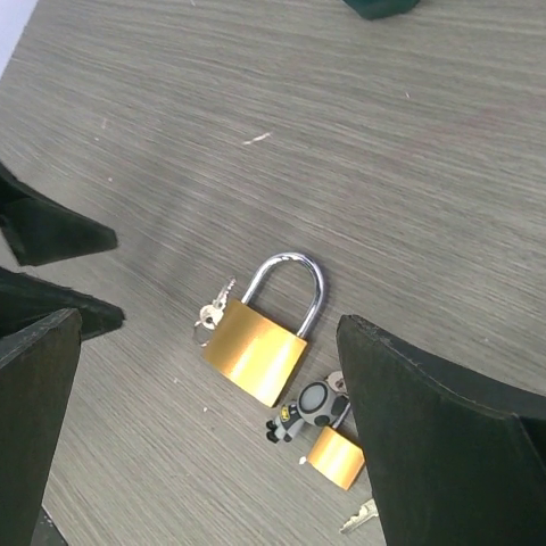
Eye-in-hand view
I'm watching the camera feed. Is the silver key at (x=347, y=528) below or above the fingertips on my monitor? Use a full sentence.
In the image, the silver key at (x=347, y=528) is below the fingertips.
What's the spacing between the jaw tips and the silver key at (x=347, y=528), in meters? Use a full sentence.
The separation between the fingertips and the silver key at (x=347, y=528) measures 0.195 meters.
